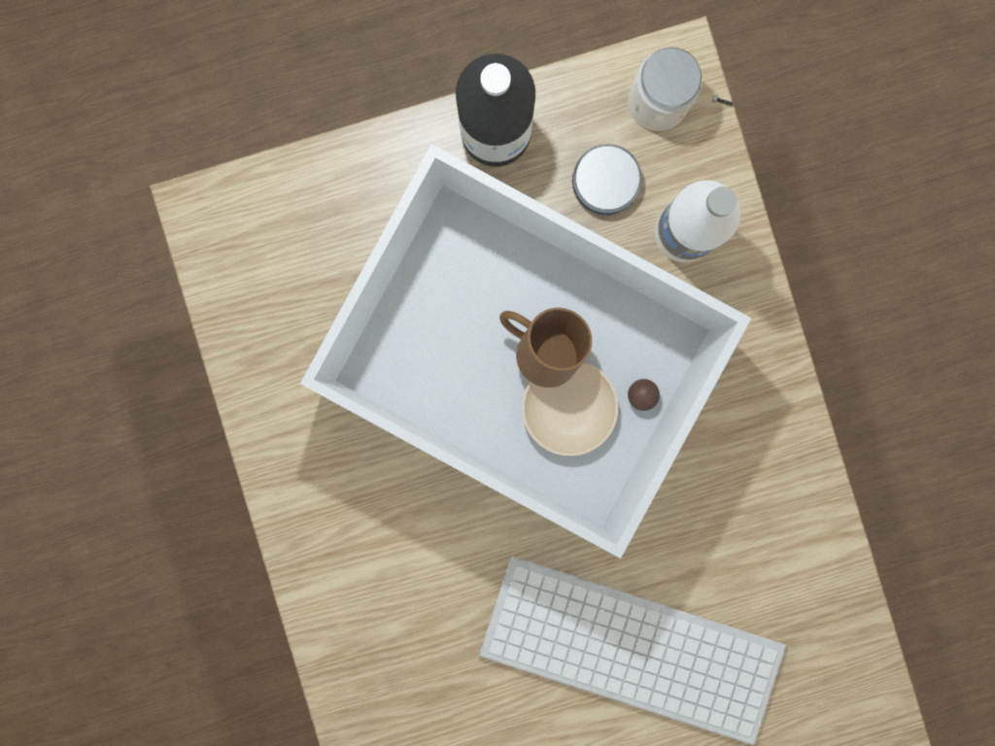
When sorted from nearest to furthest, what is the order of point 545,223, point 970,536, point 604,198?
1. point 545,223
2. point 604,198
3. point 970,536

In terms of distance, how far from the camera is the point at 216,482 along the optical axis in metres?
2.726

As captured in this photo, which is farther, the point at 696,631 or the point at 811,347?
the point at 811,347

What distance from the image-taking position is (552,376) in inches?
67.04

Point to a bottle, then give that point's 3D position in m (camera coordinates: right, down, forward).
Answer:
[698, 221], at (0.219, -0.165, 1.575)

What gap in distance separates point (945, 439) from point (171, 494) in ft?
4.822

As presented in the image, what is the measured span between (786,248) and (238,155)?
3.458 ft

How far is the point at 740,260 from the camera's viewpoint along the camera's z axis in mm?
1802

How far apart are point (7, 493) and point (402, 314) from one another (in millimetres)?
1268

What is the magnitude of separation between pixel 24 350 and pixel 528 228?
4.413 ft

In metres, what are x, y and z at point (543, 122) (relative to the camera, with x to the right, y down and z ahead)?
(0.058, -0.313, 1.803)

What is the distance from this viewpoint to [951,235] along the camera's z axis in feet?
8.962

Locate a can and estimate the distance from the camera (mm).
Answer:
(606, 179), 1768 mm

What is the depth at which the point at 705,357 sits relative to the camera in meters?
1.684

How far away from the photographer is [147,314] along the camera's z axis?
8.955 ft

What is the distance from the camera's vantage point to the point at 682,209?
5.238 feet

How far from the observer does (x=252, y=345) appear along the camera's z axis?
180.0cm

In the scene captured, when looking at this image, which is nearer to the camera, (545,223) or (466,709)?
(545,223)

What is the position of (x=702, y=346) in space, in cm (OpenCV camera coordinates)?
(25.3, -3.3, 177.9)
